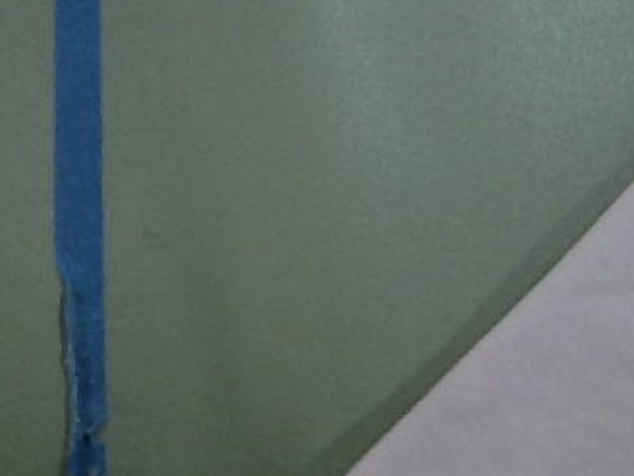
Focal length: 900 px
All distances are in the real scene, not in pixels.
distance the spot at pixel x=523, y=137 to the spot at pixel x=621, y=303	4.1 cm
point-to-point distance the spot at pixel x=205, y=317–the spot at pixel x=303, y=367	2.2 cm
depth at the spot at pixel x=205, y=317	18.0 cm
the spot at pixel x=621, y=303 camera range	19.7 cm
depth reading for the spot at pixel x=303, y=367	18.2 cm
